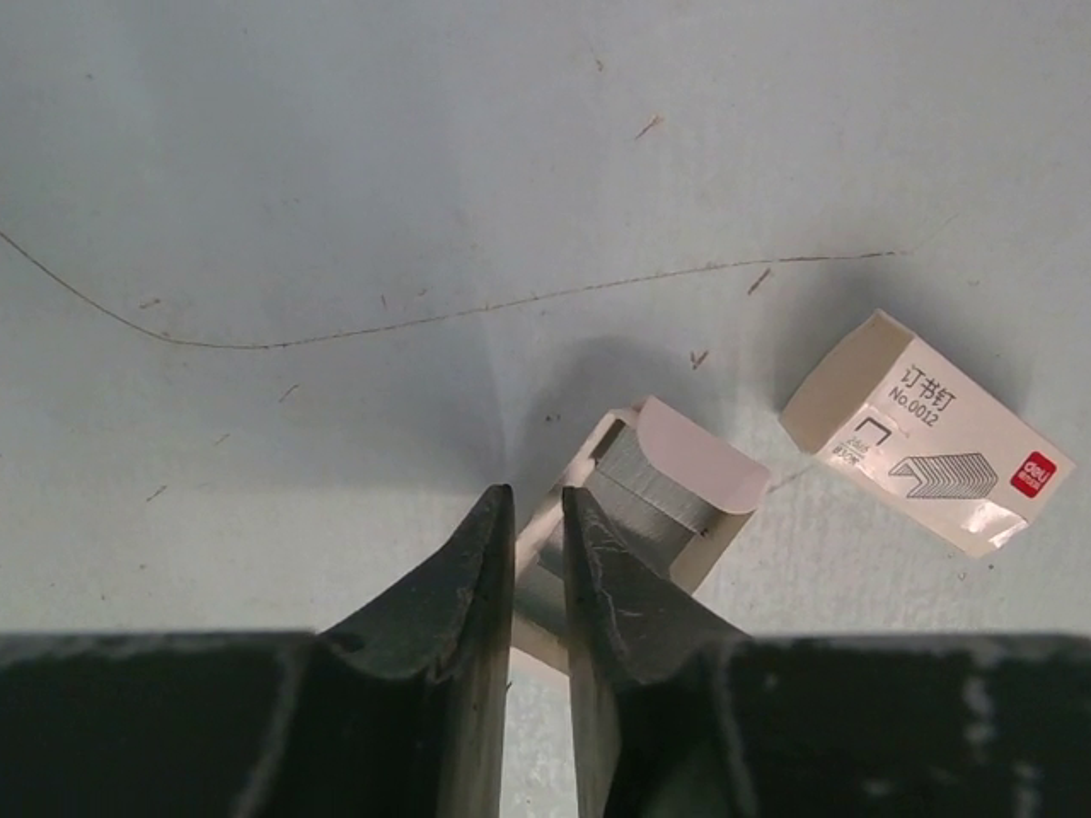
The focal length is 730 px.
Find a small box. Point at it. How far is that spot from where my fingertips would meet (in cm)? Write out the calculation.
Where the fingertips would meet: pixel (536, 499), depth: about 14.9 cm
Small box: pixel (894, 418), depth: about 14.0 cm
Ahead = object depth - fingertip depth = 14.0 - 14.9 = -0.9 cm
Right of the fingertips: about 6.9 cm
Down from the fingertips: about -1.6 cm
Straight-line distance = sqrt(ahead^2 + right^2 + down^2) = sqrt((-0.9)^2 + 6.9^2 + (-1.6)^2) = 7.1 cm
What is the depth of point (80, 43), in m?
0.114
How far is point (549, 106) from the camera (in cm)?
12.7
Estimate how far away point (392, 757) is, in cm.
4.9
